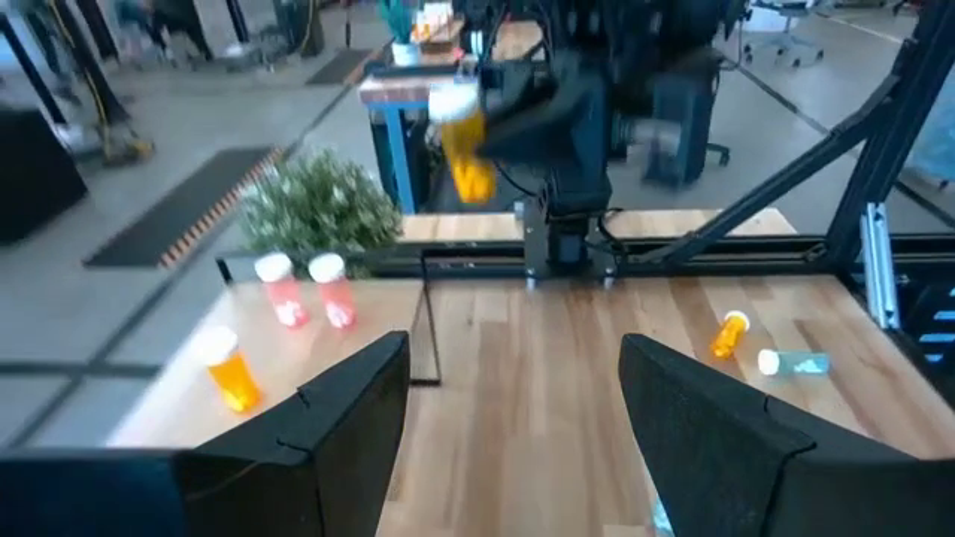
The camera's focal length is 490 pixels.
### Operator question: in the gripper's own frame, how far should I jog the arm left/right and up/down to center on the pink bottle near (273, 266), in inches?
The gripper should go 7.1 in left and 2.9 in down.

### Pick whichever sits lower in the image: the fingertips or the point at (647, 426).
In the image, the point at (647, 426) appears lower than the fingertips.

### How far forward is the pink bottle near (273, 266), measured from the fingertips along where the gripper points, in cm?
About 27.3 cm.

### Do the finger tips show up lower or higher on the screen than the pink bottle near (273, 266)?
In the picture, the finger tips appear lower than the pink bottle near (273, 266).

